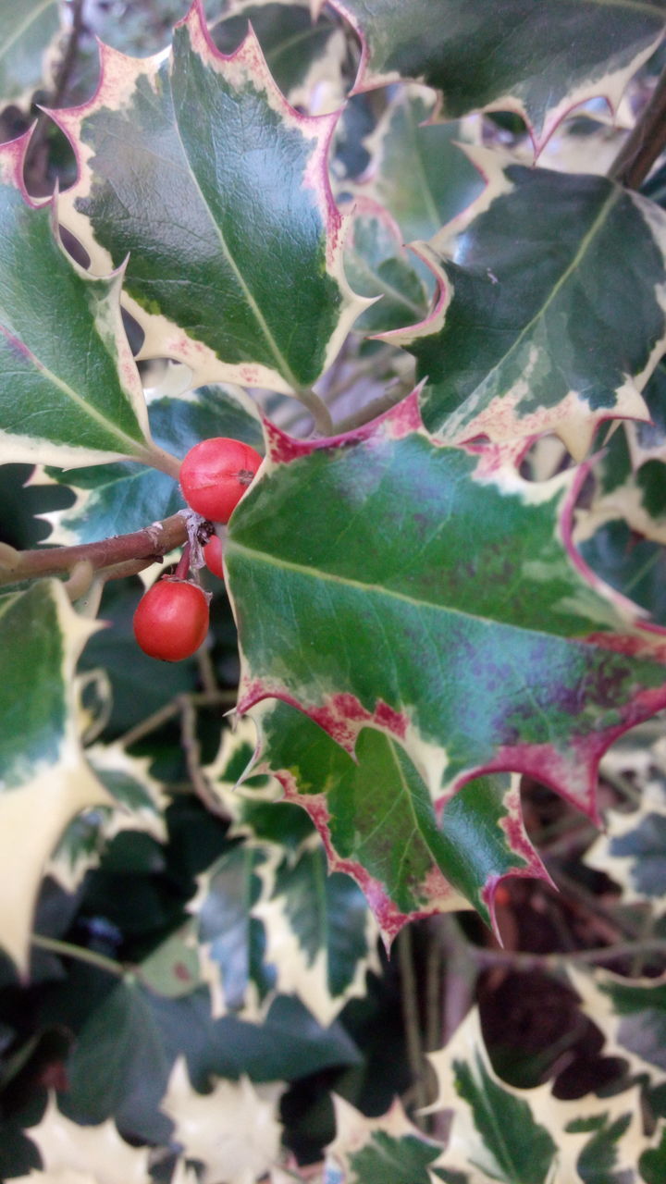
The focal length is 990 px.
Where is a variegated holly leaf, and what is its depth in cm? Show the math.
Pixel: (397, 820)
Edges: (252, 714), (544, 875)
Size in pixels = sqrt((544 - 252)^2 + (875 - 714)^2) = 333 px
Actual size ≈ 4.1 cm
Depth = focal length * actual size / size in pixels = 990 * 4.1 / 333 = 12.2 cm
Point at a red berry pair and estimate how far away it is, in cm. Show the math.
Pixel: (177, 595)
Edges: (163, 660), (231, 440)
Size in pixels = sqrt((231 - 163)^2 + (660 - 440)^2) = 230 px
Actual size ≈ 2.7 cm
Depth = focal length * actual size / size in pixels = 990 * 2.7 / 230 = 11.6 cm
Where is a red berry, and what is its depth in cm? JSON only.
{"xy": [172, 620], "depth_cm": 11.1}
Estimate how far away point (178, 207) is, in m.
0.127
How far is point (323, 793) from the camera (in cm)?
12.2
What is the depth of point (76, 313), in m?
0.118
